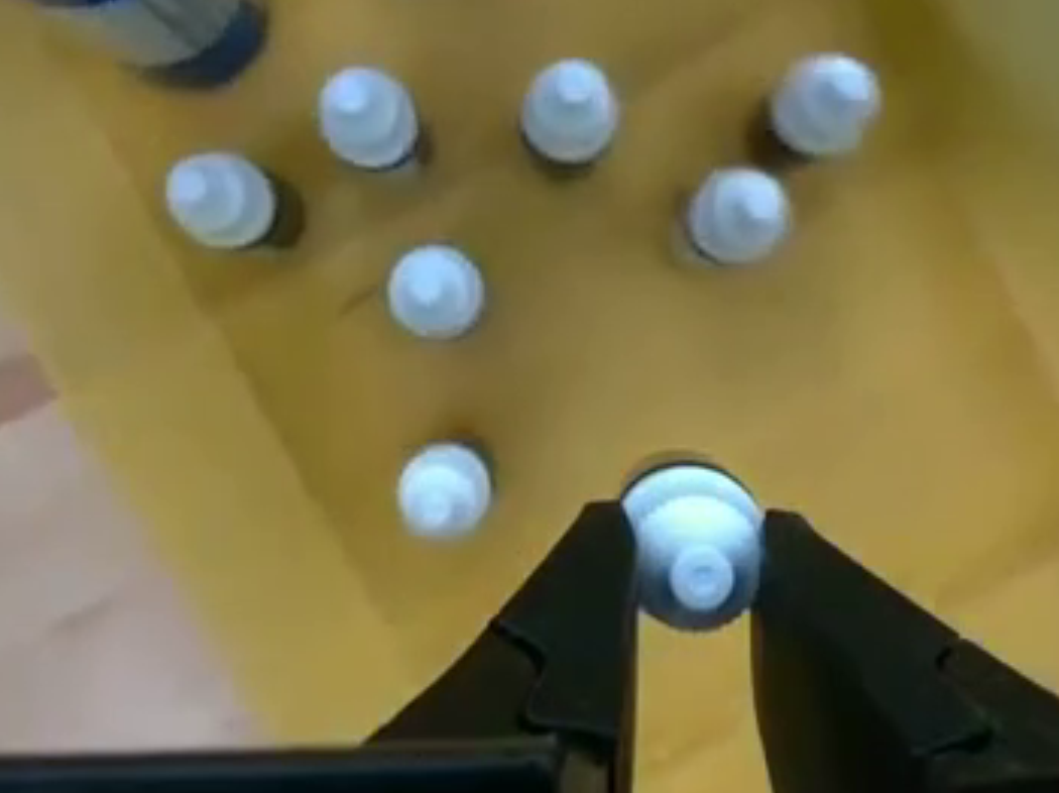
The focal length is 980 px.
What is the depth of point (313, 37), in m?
0.214
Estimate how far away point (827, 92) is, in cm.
18.1
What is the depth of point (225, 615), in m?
0.217
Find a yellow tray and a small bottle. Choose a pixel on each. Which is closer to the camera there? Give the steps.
Yellow tray: pixel (987, 382), depth: about 23.4 cm
Small bottle: pixel (570, 113), depth: about 17.7 cm
Comparison: 17.7 < 23.4
Answer: small bottle
